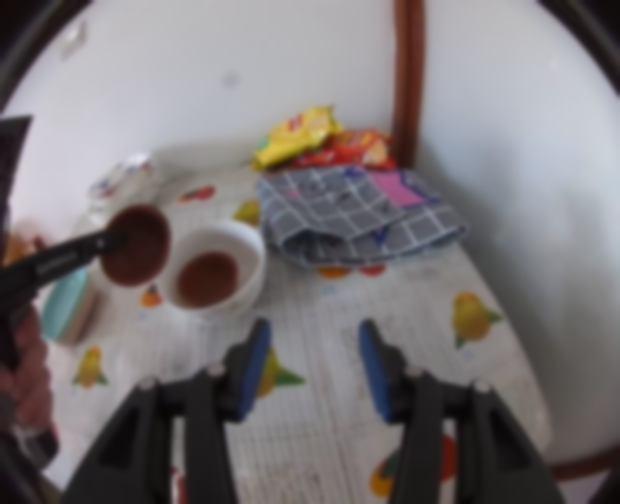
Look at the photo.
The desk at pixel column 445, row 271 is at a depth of 0.277 meters.
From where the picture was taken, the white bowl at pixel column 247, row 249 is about 0.258 meters away.
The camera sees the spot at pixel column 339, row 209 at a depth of 0.319 meters.
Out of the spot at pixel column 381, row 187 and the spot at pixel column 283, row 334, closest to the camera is the spot at pixel column 283, row 334.
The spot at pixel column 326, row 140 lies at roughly 0.423 meters from the camera.
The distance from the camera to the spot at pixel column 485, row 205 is 0.361 meters.
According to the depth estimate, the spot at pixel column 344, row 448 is 0.156 meters from the camera.
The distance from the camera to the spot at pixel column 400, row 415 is 0.062 meters.
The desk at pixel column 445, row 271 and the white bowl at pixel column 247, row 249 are 0.246 meters apart.
